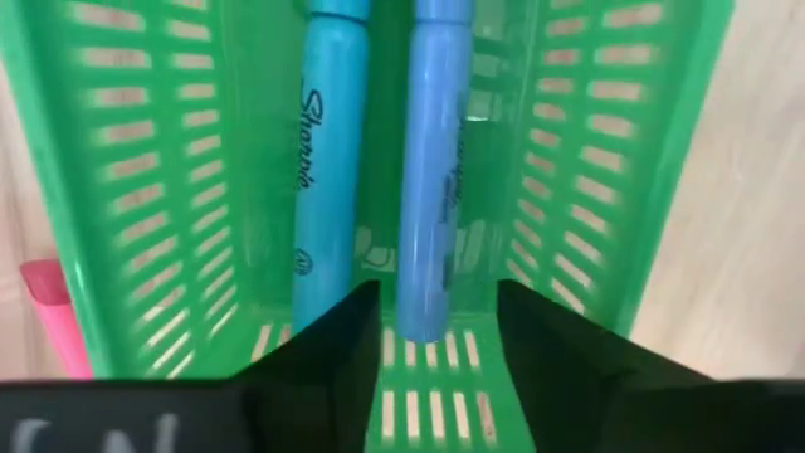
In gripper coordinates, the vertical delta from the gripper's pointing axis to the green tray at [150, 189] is 3.3cm up.
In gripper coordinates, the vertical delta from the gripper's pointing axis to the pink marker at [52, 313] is 1.9cm down.
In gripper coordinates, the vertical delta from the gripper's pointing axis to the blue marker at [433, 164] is 3.6cm up.
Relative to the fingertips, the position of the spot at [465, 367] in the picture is lower.
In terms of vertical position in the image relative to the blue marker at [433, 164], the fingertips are further down.
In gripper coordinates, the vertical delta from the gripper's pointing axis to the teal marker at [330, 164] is 3.6cm up.
